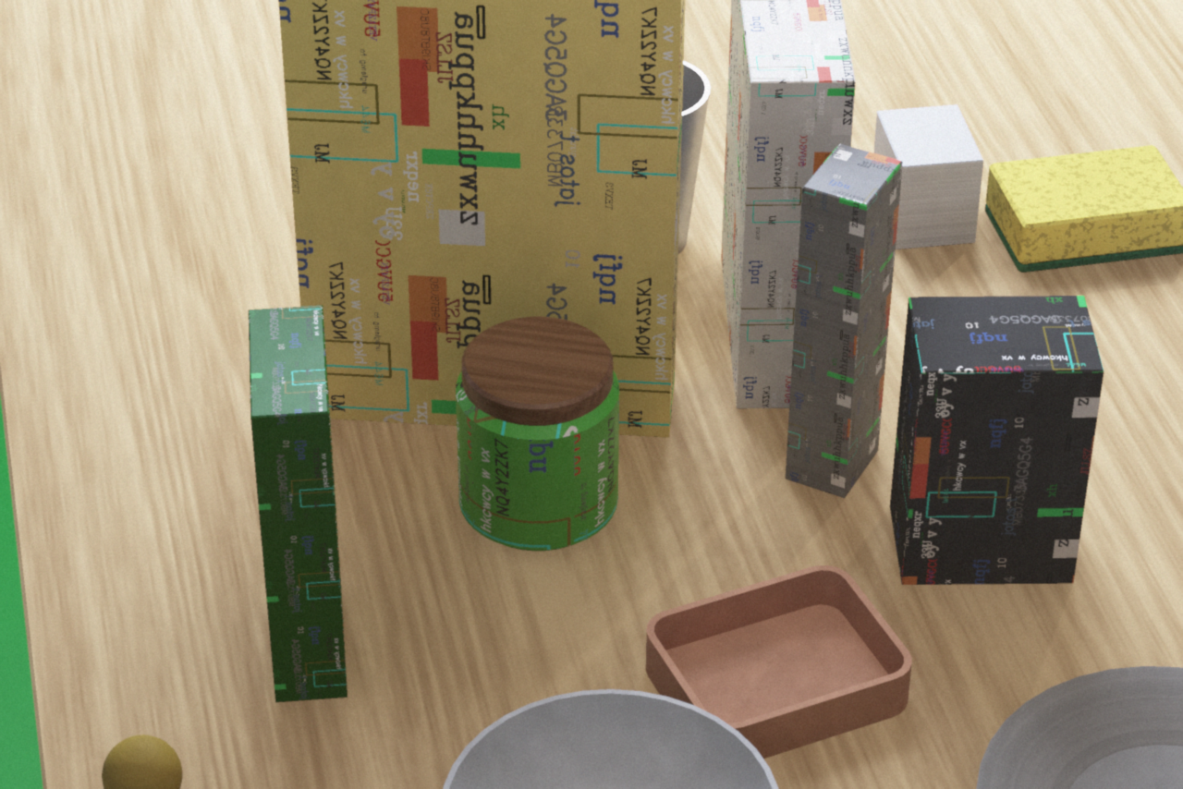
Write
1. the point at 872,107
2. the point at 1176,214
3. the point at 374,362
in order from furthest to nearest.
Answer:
1. the point at 872,107
2. the point at 1176,214
3. the point at 374,362

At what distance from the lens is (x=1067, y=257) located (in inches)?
71.14

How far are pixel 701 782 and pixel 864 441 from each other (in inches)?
11.02

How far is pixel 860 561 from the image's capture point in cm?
159.2

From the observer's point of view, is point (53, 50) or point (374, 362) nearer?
point (374, 362)

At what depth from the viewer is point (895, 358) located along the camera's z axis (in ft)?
5.702

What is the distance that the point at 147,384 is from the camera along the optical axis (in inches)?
67.50

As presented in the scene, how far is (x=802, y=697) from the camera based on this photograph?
4.931 ft

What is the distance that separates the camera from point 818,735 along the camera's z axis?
147.9 centimetres

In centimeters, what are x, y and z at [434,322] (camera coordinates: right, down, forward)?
(-8.9, -4.1, 163.9)

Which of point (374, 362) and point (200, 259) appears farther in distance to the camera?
point (200, 259)

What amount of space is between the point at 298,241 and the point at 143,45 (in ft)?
1.519

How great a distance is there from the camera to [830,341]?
61.95 inches

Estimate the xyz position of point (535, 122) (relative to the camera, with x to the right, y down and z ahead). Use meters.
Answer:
(-0.030, -0.147, 1.550)

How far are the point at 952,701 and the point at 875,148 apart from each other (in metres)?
0.472

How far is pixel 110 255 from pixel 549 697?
52.7 centimetres

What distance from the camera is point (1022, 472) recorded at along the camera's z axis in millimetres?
1528
